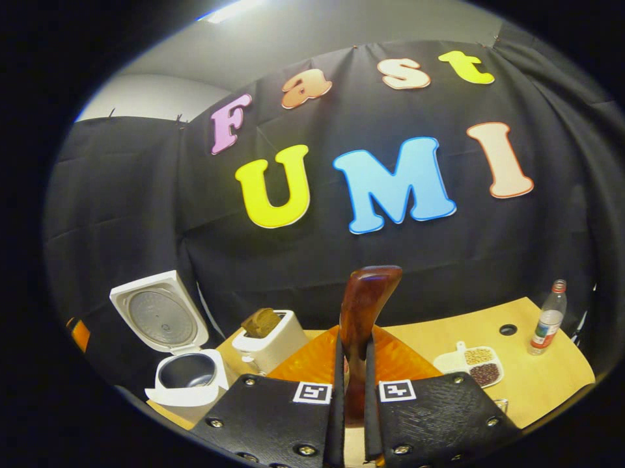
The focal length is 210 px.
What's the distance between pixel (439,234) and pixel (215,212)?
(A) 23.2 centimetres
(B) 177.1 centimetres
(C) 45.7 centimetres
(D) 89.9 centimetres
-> D
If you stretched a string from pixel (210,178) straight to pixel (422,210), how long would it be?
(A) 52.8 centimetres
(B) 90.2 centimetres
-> B
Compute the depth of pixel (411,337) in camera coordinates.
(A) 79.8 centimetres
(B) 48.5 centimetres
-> B
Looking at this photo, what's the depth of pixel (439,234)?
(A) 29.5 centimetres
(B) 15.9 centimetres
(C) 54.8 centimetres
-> C
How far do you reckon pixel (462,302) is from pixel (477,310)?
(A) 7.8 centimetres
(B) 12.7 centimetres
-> A
